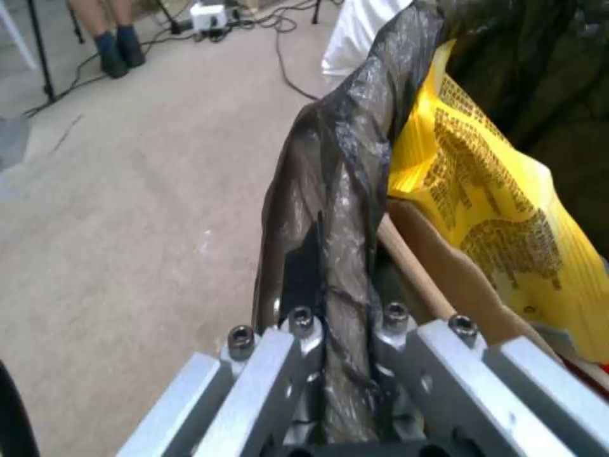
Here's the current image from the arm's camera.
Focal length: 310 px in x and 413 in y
The scene depth at the spot at pixel (158,149) is 102.1 cm.
Measured point to point, the spot at pixel (242,305) and the spot at pixel (245,262) are 9.0 cm apart.
The distance between the lens and the spot at pixel (245,262) is 71.8 cm.
Of the spot at pixel (220,83) and the spot at pixel (139,142), the more remote from the camera is the spot at pixel (220,83).
The spot at pixel (253,133) and the spot at pixel (220,83) sit about 35.5 cm from each other.
